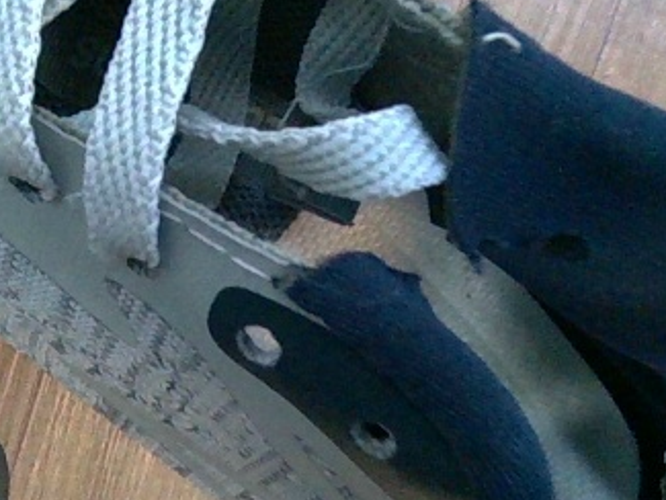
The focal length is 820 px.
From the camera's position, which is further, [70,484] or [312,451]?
[70,484]

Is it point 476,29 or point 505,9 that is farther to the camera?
point 505,9

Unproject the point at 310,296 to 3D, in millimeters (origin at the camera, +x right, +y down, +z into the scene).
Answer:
(-2, 4, 72)

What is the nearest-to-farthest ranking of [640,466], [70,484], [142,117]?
1. [142,117]
2. [640,466]
3. [70,484]

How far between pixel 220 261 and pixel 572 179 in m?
0.032

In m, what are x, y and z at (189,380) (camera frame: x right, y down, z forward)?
(-0.016, 0.014, 0.088)

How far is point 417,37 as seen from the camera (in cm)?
7.8

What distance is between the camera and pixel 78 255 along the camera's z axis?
8.1cm

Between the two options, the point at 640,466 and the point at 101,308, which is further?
the point at 640,466

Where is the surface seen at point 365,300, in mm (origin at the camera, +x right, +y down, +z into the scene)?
(3, 4, 71)

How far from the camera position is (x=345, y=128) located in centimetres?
7.4

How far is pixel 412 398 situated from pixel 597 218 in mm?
24

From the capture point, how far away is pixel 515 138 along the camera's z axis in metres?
0.074

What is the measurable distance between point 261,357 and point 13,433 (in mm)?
108

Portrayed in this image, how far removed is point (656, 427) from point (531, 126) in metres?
0.051

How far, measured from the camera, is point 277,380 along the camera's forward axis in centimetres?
8.1

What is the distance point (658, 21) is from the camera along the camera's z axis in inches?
8.54

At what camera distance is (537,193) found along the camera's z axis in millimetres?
77

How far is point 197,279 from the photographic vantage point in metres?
0.076

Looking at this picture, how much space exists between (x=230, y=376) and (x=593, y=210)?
0.126 ft

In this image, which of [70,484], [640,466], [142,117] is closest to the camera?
[142,117]

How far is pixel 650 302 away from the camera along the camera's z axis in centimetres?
8.3
